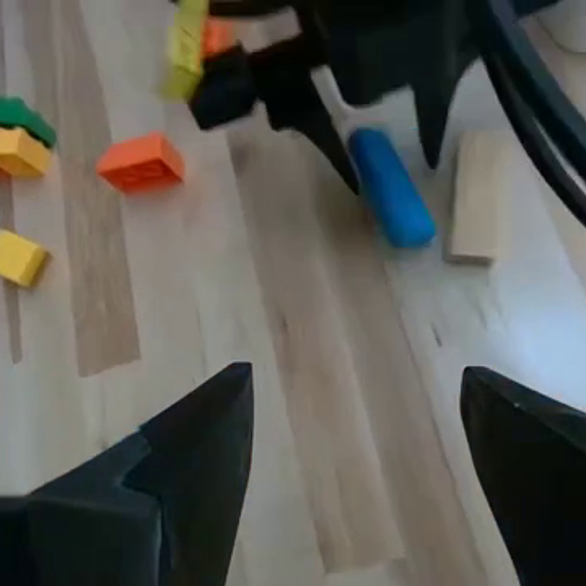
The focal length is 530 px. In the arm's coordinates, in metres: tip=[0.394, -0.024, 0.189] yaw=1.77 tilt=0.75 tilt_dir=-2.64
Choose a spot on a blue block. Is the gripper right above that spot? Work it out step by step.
Blue block: at (389, 189)
Going straight down, the gripper lands at: (428, 448)
Error right in the image ~ -0.009 m
Error up in the image ~ 0.141 m
Image right, in the arm's axes = (cos(yaw), sin(yaw)) = (cos(1.77), sin(1.77)) = (-0.198, 0.980)
Image up, in the arm's axes = (-sin(yaw), cos(yaw)) = (-0.980, -0.198)
Move = error right * image right + error up * image up = -0.009 * (-0.198, 0.980) + 0.141 * (-0.980, -0.198) = (-0.136, -0.037) m
Goal = tip + move = (0.394, -0.024) + (-0.136, -0.037) = (0.258, -0.061) m
Distance to move = sqrt((-0.136)**2 + (-0.037)**2) = 0.141 m
Lined up (within 0.02 m)? 0.141 >= 0.02, so no
